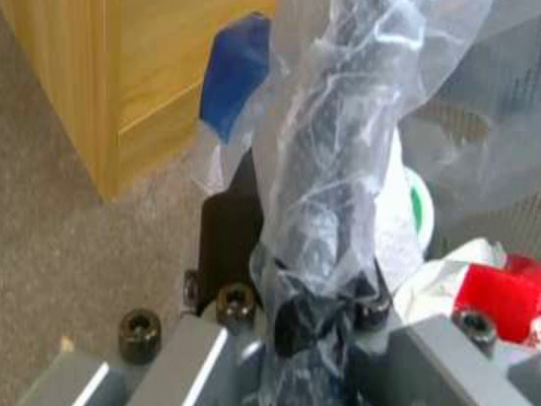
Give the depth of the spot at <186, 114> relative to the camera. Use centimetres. 53.1 cm
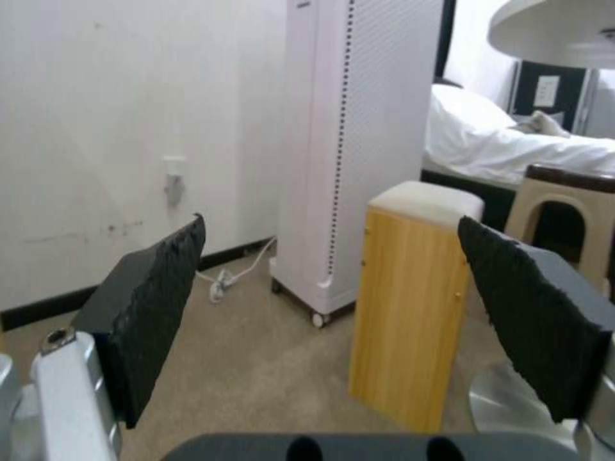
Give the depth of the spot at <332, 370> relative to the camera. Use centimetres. 94.1 cm
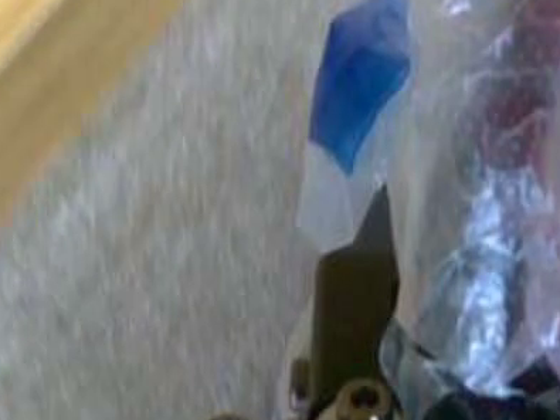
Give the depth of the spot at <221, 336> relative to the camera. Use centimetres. 36.5 cm
